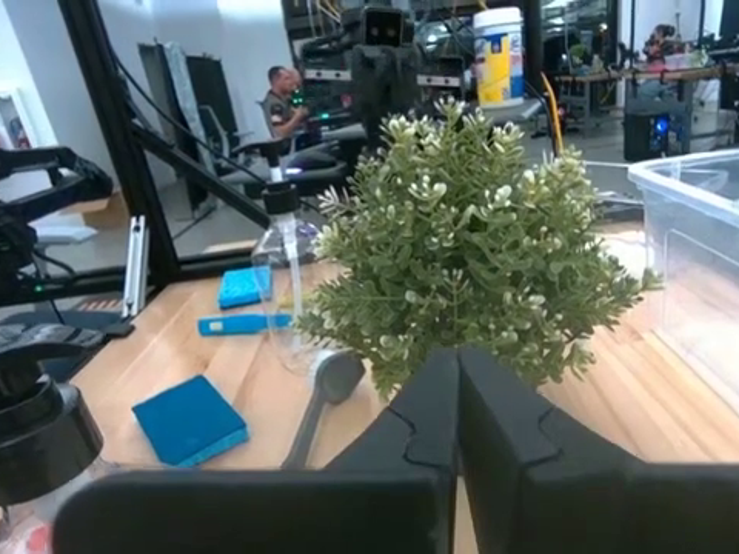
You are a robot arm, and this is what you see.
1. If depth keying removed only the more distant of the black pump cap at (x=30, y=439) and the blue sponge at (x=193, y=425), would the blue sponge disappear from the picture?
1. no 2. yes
2. yes
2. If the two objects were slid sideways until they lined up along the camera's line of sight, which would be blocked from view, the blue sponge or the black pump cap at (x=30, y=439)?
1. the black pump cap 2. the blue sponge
2. the blue sponge
